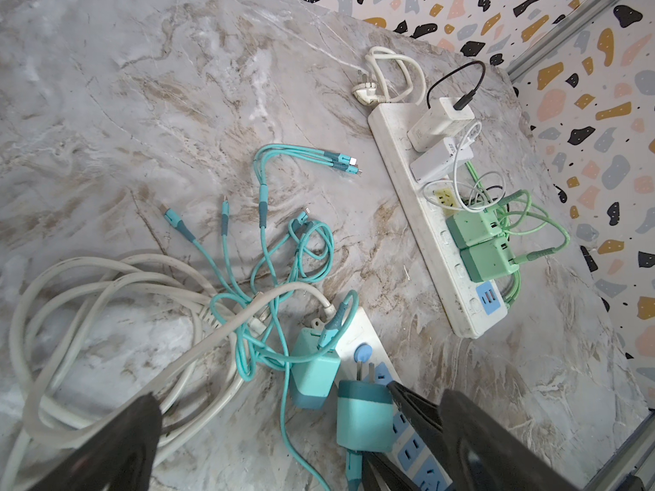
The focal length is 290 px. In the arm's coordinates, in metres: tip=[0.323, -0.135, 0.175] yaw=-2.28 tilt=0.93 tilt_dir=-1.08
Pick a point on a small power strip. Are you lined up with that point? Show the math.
Small power strip: pixel (413, 457)
Going straight down, the gripper lands at: (215, 384)
Offset right in the picture ≈ 0.172 m
Offset up in the picture ≈ -0.059 m
Picture right, in the arm's axes = (cos(yaw), sin(yaw)) = (cos(-2.28), sin(-2.28)) = (-0.651, -0.759)
Picture up, in the arm's axes = (-sin(yaw), cos(yaw)) = (0.759, -0.651)
Move = offset right × picture right + offset up × picture up = 0.172 × (-0.651, -0.759) + (-0.059) × (0.759, -0.651) = (-0.157, -0.092) m
Goal = tip + move = (0.323, -0.135) + (-0.157, -0.092) = (0.166, -0.227) m
Distance to move = √((-0.157)² + (-0.092)²) = 0.182 m
Lined up (within 0.02 m)? 0.182 ≥ 0.02, so no
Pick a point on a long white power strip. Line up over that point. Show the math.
Long white power strip: pixel (475, 308)
Going straight down, the gripper lands at: (215, 384)
Offset right in the picture ≈ 0.290 m
Offset up in the picture ≈ 0.070 m
Picture right, in the arm's axes = (cos(yaw), sin(yaw)) = (cos(-2.28), sin(-2.28)) = (-0.651, -0.759)
Picture up, in the arm's axes = (-sin(yaw), cos(yaw)) = (0.759, -0.651)
Move = offset right × picture right + offset up × picture up = 0.290 × (-0.651, -0.759) + 0.070 × (0.759, -0.651) = (-0.136, -0.266) m
Goal = tip + move = (0.323, -0.135) + (-0.136, -0.266) = (0.187, -0.401) m
Distance to move = √((-0.136)² + (-0.266)²) = 0.299 m
Lined up before moving (within 0.02 m)? 0.299 ≥ 0.02, so no
